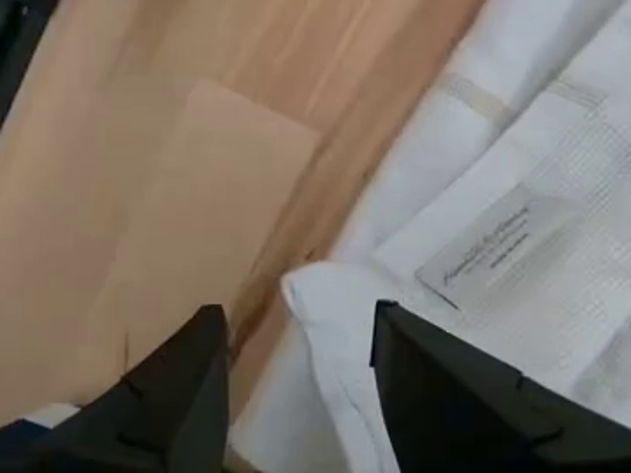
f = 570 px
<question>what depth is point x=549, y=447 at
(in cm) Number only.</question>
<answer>6.1</answer>
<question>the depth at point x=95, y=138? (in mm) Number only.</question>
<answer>182</answer>
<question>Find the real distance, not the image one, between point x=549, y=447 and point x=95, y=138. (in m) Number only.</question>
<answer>0.165</answer>
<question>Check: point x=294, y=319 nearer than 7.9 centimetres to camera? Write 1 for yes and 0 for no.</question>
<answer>0</answer>
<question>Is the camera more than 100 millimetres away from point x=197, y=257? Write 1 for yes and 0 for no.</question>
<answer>1</answer>
